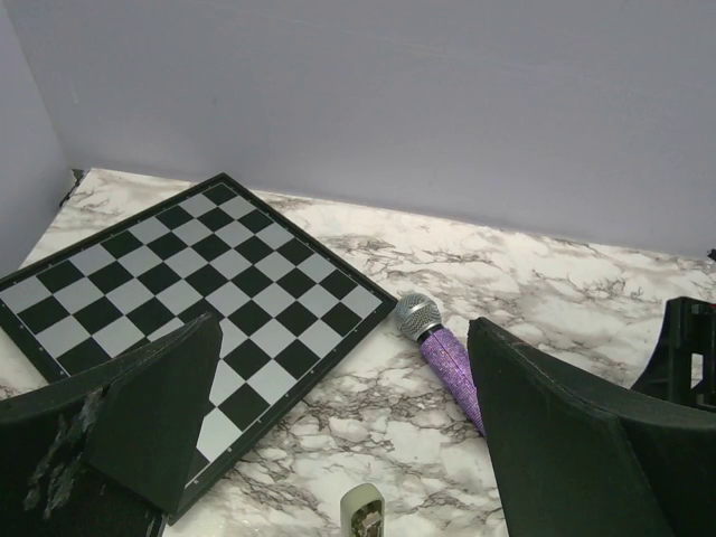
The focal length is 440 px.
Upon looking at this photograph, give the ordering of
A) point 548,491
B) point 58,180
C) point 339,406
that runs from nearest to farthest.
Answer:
point 548,491, point 339,406, point 58,180

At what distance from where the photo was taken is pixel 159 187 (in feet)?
2.01

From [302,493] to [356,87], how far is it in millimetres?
452

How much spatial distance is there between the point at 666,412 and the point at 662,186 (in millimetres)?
693

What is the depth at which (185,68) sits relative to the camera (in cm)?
52.5

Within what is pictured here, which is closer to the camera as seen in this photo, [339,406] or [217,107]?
[339,406]

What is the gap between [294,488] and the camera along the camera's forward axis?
1.284 ft

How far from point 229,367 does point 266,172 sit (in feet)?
1.01

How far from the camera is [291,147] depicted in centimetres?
59.8

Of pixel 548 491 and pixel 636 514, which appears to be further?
pixel 548 491

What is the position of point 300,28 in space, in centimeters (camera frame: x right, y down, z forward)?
(-6.8, -27.6, 48.9)

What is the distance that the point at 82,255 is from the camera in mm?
490

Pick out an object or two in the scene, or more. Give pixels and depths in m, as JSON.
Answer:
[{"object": "purple microphone", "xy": [442, 348], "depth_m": 0.470}, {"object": "checkerboard", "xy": [191, 263], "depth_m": 0.508}]

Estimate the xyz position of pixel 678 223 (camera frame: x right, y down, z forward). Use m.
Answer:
(0.494, -0.079, 0.674)

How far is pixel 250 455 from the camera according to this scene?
0.40 meters

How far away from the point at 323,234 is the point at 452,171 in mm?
202

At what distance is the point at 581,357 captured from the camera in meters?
0.54

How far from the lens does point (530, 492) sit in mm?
96
